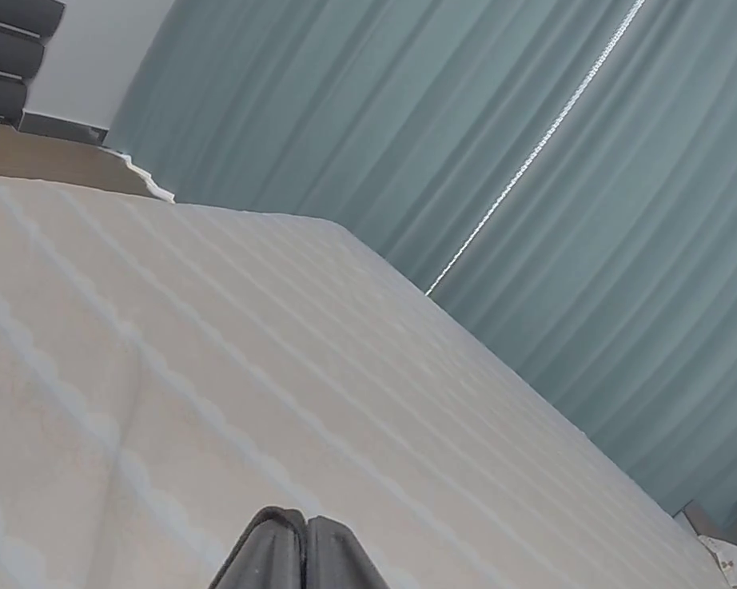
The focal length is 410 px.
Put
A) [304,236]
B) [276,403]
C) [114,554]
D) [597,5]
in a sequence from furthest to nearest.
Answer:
[597,5] > [304,236] > [276,403] > [114,554]

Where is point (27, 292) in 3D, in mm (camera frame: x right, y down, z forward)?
(-227, -4, 221)

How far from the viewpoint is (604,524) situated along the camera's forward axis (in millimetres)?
569

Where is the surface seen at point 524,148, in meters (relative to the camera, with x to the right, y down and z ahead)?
(0.508, -0.468, 1.279)

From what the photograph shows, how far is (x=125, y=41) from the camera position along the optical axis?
4.751 ft

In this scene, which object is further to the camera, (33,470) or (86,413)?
(86,413)

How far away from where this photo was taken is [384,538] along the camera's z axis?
0.855 feet

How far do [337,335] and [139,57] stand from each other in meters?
1.836

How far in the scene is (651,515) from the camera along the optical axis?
82.4 cm

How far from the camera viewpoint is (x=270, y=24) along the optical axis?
1.427m

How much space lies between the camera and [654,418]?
1264mm

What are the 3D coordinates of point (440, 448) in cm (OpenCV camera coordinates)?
(7.9, 16.4, 42.8)

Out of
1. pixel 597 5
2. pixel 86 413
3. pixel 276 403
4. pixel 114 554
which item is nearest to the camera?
pixel 114 554

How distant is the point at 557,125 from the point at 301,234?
3.120 feet

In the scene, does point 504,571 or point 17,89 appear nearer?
point 504,571

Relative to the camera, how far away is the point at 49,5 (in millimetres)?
1081

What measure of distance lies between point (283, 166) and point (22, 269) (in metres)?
1.347

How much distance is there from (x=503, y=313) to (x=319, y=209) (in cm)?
73.4

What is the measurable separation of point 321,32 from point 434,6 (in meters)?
0.416

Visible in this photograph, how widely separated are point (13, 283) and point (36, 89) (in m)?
1.724

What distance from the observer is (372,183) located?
1421mm

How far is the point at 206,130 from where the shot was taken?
155.7cm

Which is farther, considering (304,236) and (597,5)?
(597,5)
